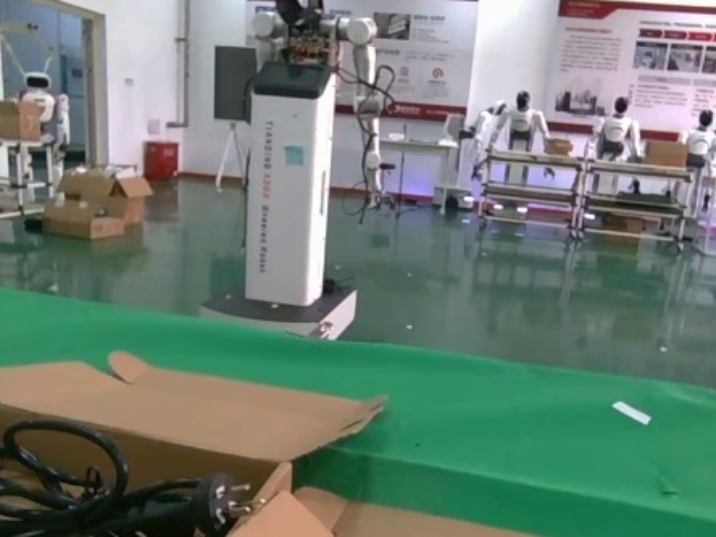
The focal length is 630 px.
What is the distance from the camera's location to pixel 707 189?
18.553ft

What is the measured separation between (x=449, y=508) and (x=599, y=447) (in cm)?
18.4

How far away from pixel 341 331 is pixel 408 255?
2.04 m

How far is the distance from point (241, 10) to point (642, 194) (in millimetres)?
4459

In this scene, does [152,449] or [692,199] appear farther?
[692,199]

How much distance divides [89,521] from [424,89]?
6455 millimetres

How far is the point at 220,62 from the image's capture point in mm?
6747

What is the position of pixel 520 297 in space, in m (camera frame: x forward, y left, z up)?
(3.973, -1.033, -0.186)

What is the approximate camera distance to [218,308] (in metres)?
2.60

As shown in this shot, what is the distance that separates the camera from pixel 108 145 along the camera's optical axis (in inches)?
257.98

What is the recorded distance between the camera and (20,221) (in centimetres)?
514.9

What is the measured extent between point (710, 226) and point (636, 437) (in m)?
6.00

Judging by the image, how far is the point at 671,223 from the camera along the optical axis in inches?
225.19

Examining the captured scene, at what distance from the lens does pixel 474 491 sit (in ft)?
1.59

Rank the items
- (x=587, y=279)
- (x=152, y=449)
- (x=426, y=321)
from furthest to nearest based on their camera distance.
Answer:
(x=587, y=279) > (x=426, y=321) > (x=152, y=449)

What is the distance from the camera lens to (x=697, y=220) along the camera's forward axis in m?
5.66

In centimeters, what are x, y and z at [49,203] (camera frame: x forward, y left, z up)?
(500.3, 237.1, 49.2)

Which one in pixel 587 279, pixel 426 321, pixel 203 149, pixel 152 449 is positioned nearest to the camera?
pixel 152 449

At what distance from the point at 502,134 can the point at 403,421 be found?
584.4cm

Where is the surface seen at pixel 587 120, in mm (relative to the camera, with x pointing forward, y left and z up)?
(6214, -2279, 1469)

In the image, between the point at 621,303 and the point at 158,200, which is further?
the point at 158,200

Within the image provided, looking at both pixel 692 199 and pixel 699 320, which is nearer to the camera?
pixel 699 320

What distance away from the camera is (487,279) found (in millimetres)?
4302
